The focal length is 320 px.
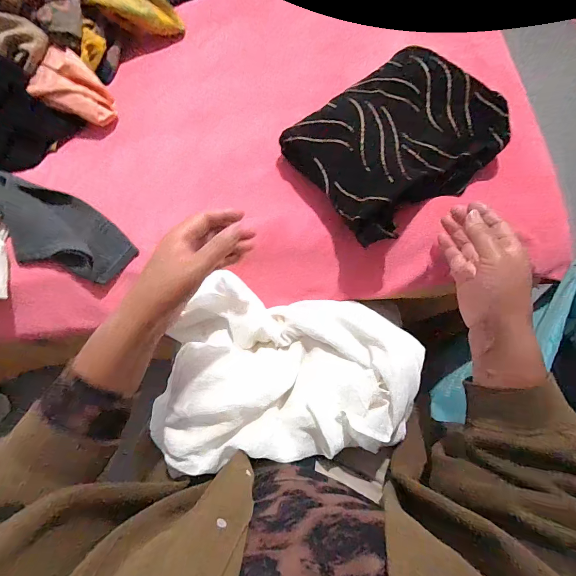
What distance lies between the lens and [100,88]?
49.9 cm

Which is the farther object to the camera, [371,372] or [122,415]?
[371,372]

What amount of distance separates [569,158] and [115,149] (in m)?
2.069

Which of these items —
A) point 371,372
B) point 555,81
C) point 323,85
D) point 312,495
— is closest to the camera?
point 312,495

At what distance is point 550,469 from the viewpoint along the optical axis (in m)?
0.288

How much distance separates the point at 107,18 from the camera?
0.527 m

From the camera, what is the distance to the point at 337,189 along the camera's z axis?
426 millimetres

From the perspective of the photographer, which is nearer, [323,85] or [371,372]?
[371,372]

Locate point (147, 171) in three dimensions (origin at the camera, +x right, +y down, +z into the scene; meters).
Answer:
(-0.215, -0.178, 0.494)

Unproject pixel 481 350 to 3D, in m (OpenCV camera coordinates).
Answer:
(0.202, 0.065, 0.338)

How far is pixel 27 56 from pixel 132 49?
0.514ft

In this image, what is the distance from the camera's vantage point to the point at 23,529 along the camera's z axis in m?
0.245

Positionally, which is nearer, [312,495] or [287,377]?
[312,495]

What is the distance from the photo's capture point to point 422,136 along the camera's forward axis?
44.4cm

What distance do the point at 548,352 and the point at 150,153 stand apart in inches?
27.30

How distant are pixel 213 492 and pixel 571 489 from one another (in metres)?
0.309

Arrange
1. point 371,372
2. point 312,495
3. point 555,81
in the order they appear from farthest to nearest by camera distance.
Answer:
point 555,81
point 371,372
point 312,495

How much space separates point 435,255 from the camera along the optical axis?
0.452 metres

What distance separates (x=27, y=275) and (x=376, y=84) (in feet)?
1.822

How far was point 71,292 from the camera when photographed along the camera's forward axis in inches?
18.18

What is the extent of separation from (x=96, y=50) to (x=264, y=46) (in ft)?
0.906

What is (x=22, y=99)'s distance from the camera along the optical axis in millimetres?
515

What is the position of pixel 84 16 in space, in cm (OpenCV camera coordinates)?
(-31.8, -42.4, 50.6)
